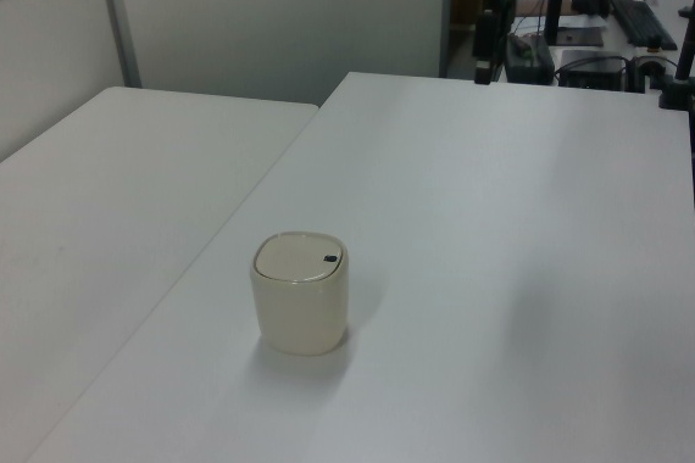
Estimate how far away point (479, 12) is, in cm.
94.0
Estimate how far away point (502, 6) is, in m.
0.963
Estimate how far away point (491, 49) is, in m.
0.952
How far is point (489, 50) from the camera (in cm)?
95.4
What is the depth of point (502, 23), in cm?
97.0
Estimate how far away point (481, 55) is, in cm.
96.3
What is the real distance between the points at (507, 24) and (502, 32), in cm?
7.2
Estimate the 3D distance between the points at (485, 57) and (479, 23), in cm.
4.5
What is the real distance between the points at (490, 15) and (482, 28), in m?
0.020
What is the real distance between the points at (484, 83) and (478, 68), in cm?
2.5
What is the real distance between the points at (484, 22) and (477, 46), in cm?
3.2
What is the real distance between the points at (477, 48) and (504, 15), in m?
0.059
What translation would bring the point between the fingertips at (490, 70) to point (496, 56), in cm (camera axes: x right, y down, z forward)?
1.6, -2.7, 2.9
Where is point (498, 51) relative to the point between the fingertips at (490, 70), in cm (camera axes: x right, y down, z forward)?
1.6, -3.3, 2.4
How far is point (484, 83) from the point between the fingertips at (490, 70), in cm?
4.9
